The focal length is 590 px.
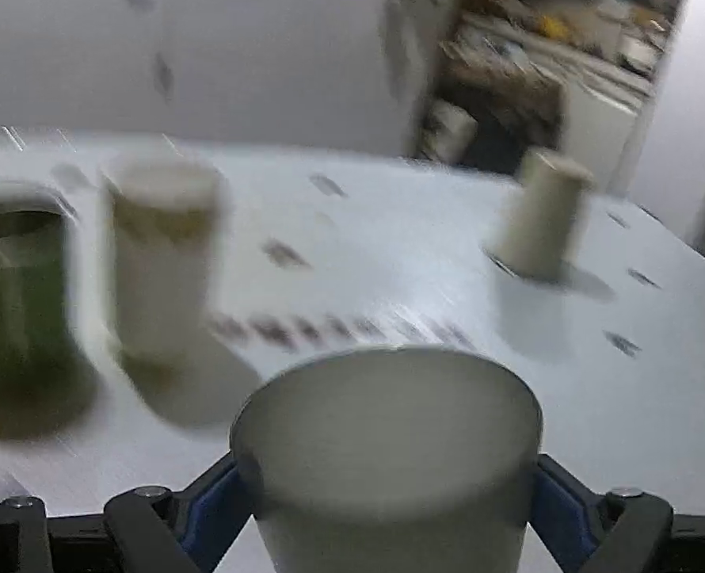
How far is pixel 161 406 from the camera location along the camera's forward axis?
0.28 meters

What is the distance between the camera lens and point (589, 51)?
2679 mm

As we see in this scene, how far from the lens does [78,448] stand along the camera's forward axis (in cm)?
24.5

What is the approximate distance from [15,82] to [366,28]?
0.73 metres

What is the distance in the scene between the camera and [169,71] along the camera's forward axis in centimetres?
110.3

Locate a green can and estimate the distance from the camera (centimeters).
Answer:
[10, 293], 23.6 centimeters

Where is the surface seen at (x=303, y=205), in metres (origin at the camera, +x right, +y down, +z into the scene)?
(-0.045, -0.074, 0.541)

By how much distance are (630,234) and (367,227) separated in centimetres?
38.8

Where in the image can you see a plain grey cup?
(390, 475)

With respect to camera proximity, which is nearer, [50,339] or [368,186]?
[50,339]

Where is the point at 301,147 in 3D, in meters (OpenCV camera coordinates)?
(-0.113, -0.304, 1.268)

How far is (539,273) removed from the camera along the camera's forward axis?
0.51m

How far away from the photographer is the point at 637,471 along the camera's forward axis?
1.016 ft

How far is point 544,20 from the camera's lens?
268.9 cm

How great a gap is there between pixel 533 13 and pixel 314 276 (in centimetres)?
293.7

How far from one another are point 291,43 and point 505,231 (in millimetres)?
819

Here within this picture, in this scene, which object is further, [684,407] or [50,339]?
[684,407]

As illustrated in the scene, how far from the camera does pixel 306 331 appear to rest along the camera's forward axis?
0.37 metres

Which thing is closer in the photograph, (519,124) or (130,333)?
(130,333)
